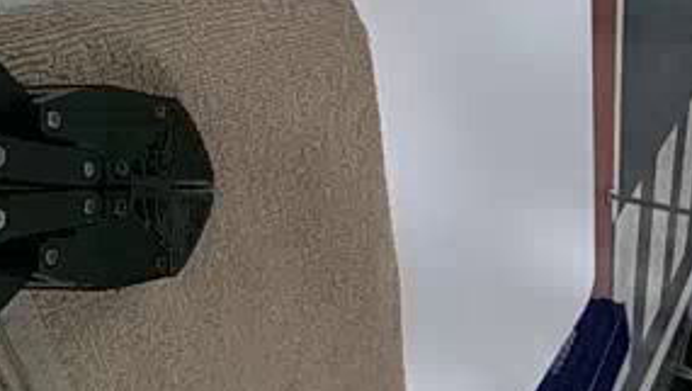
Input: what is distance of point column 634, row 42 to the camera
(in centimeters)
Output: Approximately 319.3 centimeters.
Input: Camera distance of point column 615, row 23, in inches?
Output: Around 114.5 inches.
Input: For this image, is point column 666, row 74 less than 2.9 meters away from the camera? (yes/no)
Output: No.
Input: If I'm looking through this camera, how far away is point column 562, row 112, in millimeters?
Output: I'd say 477 millimeters.
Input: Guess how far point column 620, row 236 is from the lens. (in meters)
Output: Estimated at 3.763 meters.
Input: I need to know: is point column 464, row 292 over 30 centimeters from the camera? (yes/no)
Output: Yes.
